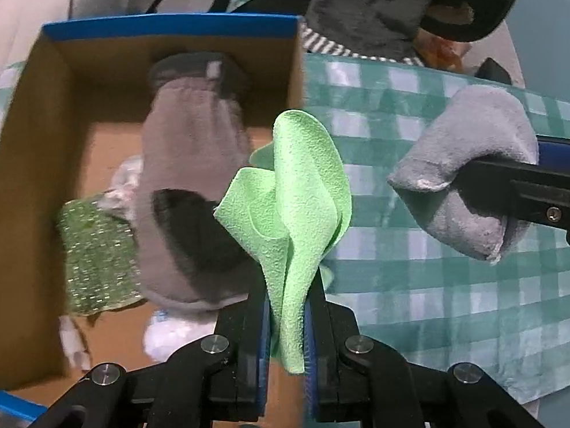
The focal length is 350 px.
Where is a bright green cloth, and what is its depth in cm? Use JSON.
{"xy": [285, 209], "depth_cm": 10.8}
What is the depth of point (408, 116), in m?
0.347
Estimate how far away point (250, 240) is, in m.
0.105
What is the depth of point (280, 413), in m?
0.233
